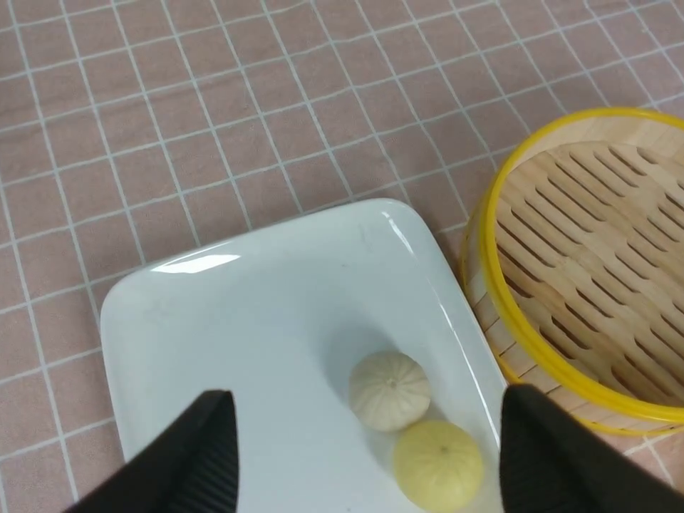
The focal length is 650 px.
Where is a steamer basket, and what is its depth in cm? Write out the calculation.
Position in the image: (624, 248)
Edges: (622, 108), (622, 433)
Size in the image = 433 - 108 = 325 px
Physical size ≈ 23.0 cm
Depth = focal length * physical size / size in the image = 650 * 23.0 / 325 = 46.0 cm
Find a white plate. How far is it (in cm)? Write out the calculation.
Position in the image: (254, 318)
Edges: (104, 357), (492, 355)
Size in the image = sqrt((492 - 104)^2 + (357 - 355)^2) = 388 px
Physical size ≈ 25.4 cm
Depth = focal length * physical size / size in the image = 650 * 25.4 / 388 = 42.6 cm
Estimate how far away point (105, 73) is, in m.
0.53
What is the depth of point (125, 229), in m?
0.47
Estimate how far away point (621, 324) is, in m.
0.44
